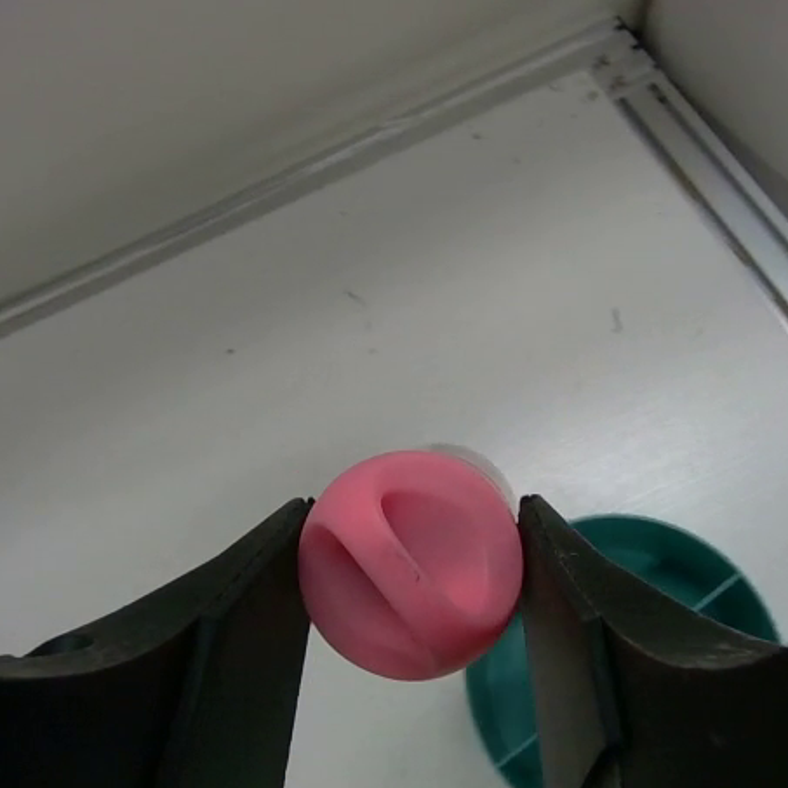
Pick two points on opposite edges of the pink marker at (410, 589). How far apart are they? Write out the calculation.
True span ≈ 4.2 cm
Edge pixels: (410, 451), (410, 679)
Apparent span = 679 − 451 = 228 px
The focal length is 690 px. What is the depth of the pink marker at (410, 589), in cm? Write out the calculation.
Distance = focal length × true span / apparent span = 690 × 4.2 / 228 = 12.7 cm
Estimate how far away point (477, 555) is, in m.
0.13
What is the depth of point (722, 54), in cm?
54.2
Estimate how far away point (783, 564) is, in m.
0.41
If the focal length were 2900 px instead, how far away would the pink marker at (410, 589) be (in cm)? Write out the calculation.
Distance = focal length × true span / apparent span = 2900 × 4.2 / 228 = 53.4 cm
